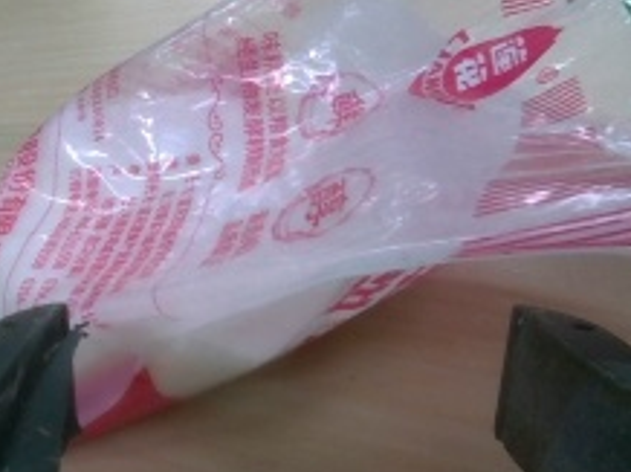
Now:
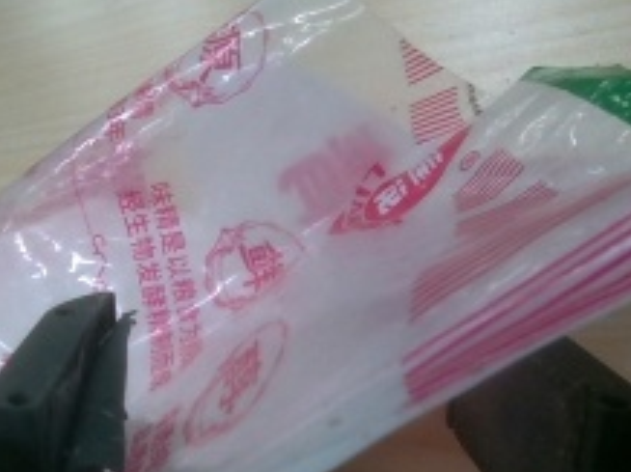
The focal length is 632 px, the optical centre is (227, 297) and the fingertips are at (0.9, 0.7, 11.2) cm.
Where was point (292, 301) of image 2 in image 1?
[363, 147]
